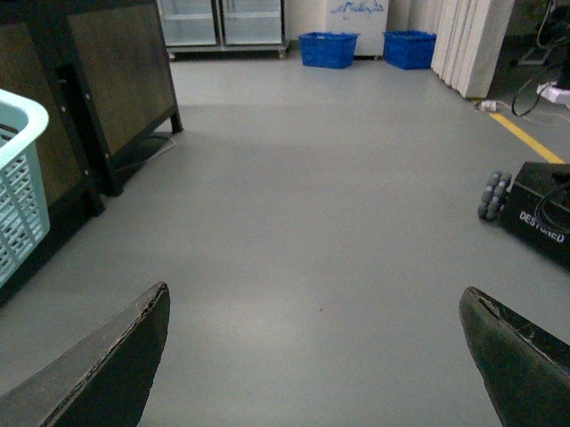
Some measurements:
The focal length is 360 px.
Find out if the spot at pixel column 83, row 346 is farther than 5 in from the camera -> No
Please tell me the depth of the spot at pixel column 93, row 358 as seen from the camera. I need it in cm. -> That's 6.8 cm.
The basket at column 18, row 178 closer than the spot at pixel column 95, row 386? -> No
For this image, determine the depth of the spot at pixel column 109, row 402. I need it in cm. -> Depth: 7.1 cm.
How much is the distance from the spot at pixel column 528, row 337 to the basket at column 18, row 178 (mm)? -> Roughly 476 mm.
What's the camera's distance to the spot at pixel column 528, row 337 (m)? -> Roughly 0.075 m from the viewpoint.
